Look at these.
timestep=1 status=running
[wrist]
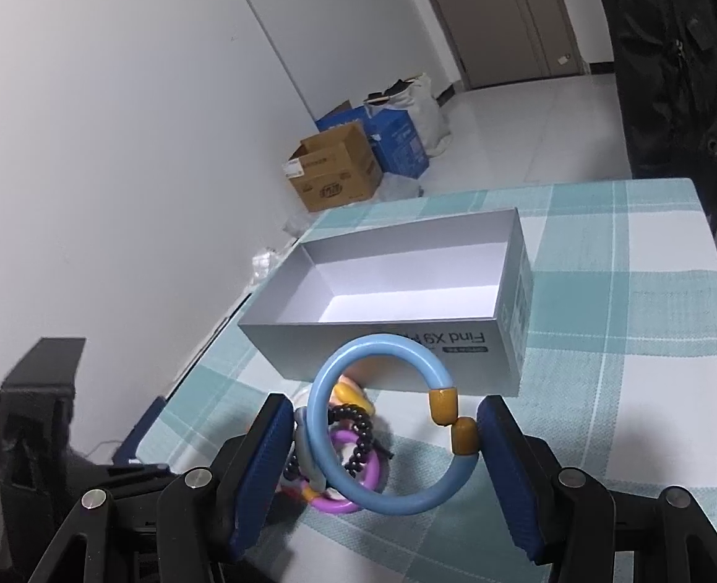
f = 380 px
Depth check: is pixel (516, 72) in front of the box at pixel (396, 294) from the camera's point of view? Nope.
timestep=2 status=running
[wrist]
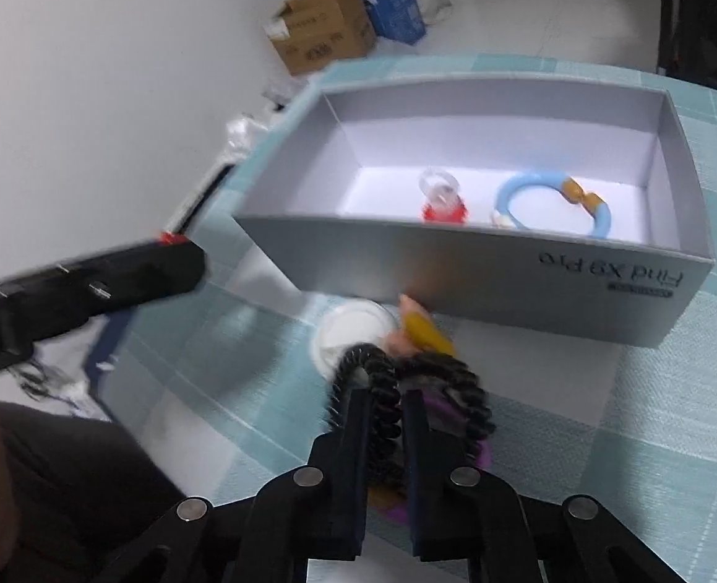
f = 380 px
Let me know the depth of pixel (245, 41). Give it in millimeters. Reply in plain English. Maybe 949 millimeters.
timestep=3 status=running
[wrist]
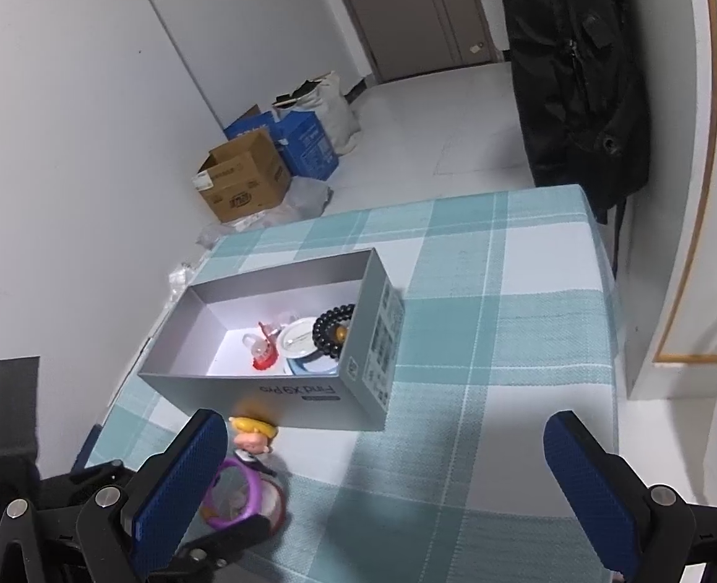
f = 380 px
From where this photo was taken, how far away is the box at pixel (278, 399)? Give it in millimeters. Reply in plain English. I'd estimate 213 millimeters.
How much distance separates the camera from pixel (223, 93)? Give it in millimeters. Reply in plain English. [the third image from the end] Close to 1104 millimeters.
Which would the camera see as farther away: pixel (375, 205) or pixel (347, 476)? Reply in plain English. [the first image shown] The farther one is pixel (375, 205).
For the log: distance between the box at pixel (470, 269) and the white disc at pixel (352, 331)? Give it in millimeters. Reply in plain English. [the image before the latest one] ~71 millimeters
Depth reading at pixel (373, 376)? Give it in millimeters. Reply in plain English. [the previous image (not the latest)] It's about 134 millimeters away.
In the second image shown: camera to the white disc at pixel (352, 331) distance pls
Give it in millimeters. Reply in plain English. 179 millimeters or so.
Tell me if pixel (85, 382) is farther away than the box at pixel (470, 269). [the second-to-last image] Yep.
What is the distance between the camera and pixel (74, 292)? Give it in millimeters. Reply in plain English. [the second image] 86 millimeters from the camera.
